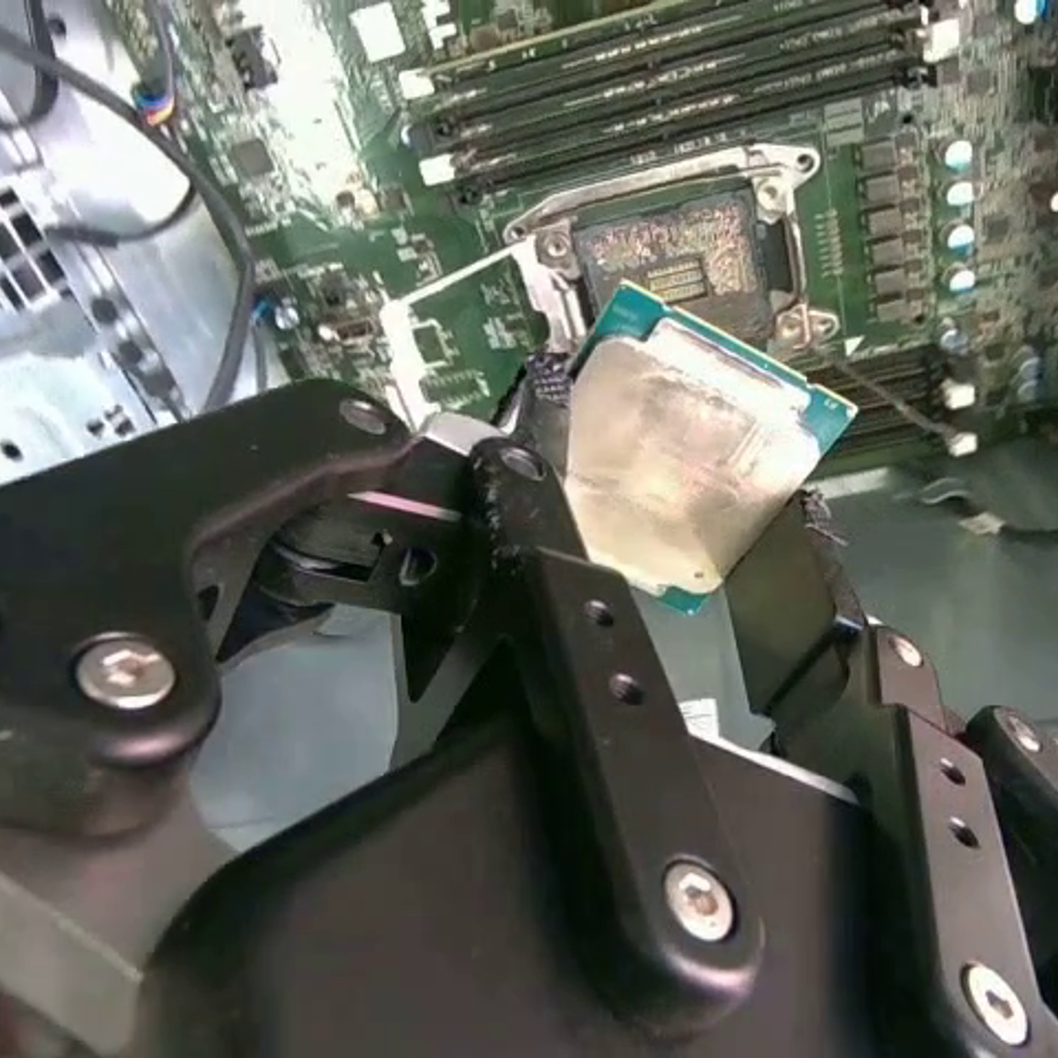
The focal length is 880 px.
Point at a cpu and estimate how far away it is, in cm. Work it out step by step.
Position in the image: (684, 450)
Edge pixels: (569, 395), (776, 512)
Size in pixels = sqrt((776 - 569)**2 + (512 - 395)**2) = 238 px
Physical size ~ 4.2 cm
Depth = focal length * physical size / size in pixels = 880 * 4.2 / 238 = 15.5 cm
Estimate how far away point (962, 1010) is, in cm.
6.4
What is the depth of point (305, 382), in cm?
10.4
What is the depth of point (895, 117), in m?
0.264
